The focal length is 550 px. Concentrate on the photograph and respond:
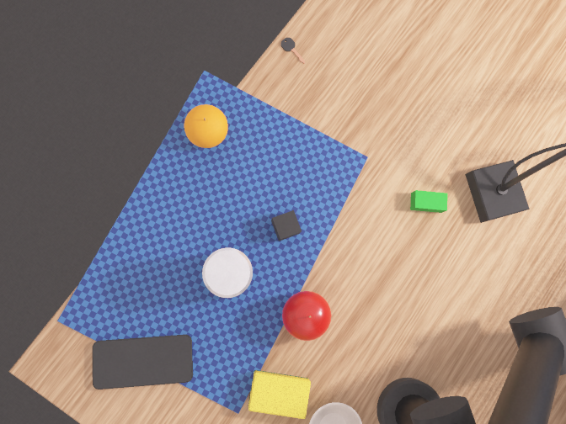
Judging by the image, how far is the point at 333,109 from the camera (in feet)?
3.197

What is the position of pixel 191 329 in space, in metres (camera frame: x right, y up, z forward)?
(-0.149, -0.192, 0.898)

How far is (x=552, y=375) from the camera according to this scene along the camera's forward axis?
0.710m

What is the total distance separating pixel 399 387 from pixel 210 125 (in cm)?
52.1

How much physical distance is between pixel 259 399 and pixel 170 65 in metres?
1.246

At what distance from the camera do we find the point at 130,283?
2.958 ft

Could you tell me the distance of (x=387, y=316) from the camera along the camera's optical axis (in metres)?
0.928

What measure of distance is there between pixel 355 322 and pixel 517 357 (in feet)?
0.870

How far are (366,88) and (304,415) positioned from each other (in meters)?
0.570

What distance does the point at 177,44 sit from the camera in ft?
5.893

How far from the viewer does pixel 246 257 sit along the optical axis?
0.814 m

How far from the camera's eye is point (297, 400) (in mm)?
864

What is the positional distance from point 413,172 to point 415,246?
0.132 metres

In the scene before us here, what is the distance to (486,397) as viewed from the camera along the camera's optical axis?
3.019ft

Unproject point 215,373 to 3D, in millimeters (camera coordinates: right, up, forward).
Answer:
(-110, -261, 891)

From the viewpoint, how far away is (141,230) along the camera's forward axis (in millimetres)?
916

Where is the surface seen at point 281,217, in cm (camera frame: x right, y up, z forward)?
(-0.2, -0.9, 89.8)
